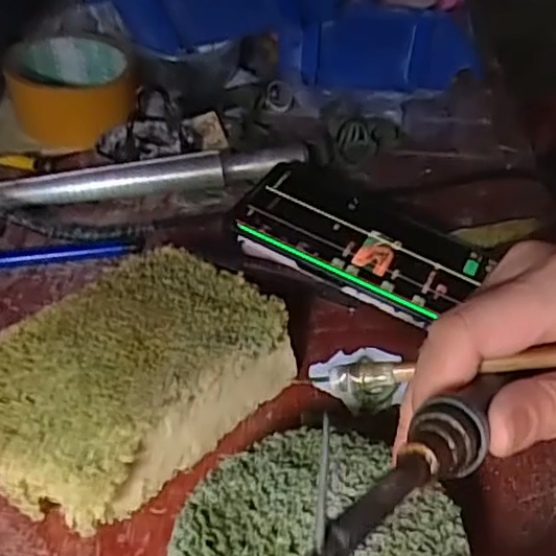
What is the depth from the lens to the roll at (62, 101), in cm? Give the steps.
Opposite edges: (5, 86), (137, 86)
Actual span across the view ≈ 9.4 cm
Span in the image = 137 - 5 = 132 px
Focal length ≈ 670 px
Depth = focal length * actual span / span in the image = 670 * 9.4 / 132 = 47.7 cm
